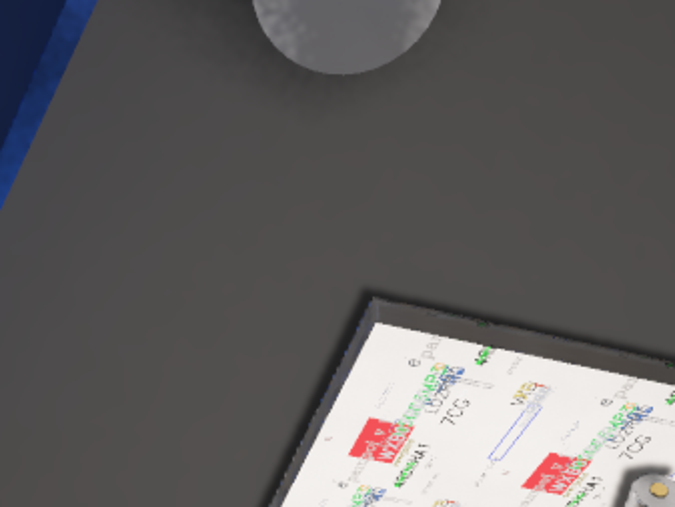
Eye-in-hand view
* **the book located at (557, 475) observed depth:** 25.7 cm
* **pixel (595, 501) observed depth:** 26.6 cm
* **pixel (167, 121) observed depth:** 18.6 cm
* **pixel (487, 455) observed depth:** 24.9 cm
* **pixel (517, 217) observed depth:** 20.8 cm
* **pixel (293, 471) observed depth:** 26.4 cm
